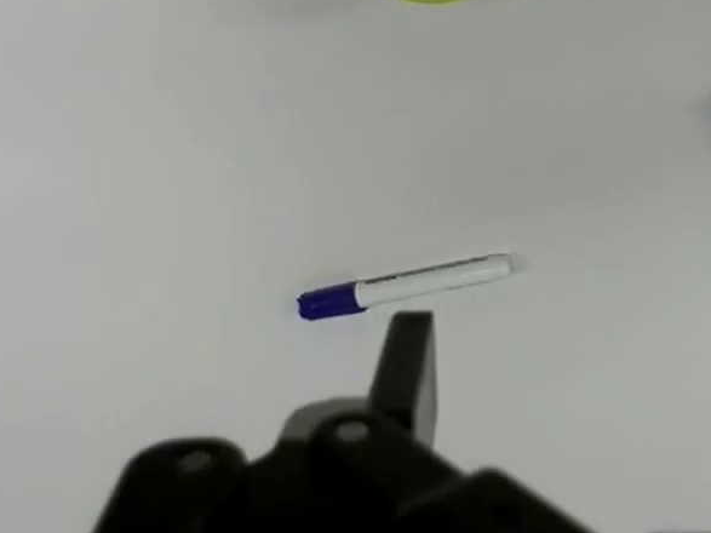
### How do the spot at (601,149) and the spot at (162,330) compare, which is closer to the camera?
The spot at (601,149)

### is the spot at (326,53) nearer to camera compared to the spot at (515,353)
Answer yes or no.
Yes

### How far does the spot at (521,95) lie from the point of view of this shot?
Approx. 482 millimetres

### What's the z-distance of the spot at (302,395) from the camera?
Approx. 611 millimetres

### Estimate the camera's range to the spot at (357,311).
Approx. 565 millimetres

